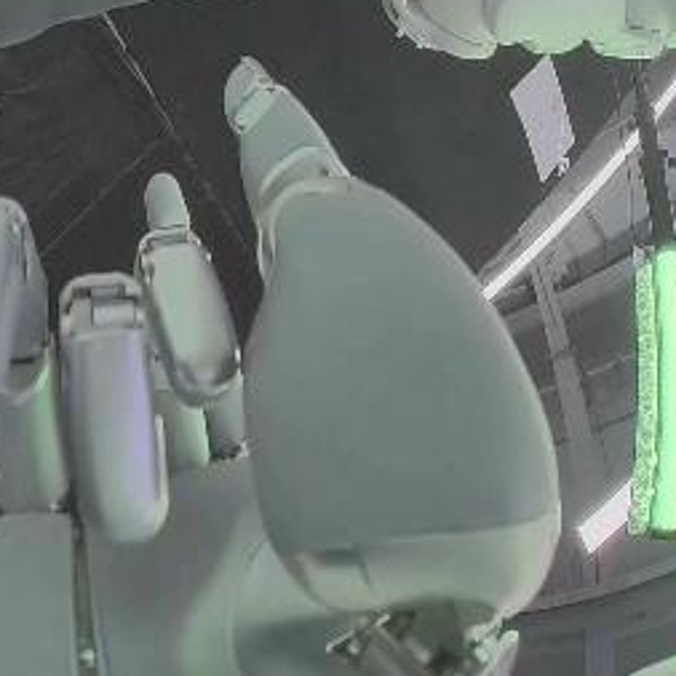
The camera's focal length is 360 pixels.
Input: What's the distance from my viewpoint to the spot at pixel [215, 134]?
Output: 0.889 m.
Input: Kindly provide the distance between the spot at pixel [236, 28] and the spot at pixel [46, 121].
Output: 0.538 m.
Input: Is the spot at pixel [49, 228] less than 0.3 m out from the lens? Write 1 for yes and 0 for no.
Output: 0
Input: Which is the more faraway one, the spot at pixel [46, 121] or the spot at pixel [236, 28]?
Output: The spot at pixel [236, 28].
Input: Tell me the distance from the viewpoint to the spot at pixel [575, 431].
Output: 2.127 m.
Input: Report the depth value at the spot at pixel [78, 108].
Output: 0.645 m.
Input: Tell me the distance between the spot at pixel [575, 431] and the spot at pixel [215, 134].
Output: 2.462 m.
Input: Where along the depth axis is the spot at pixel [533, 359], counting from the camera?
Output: 2.782 m.
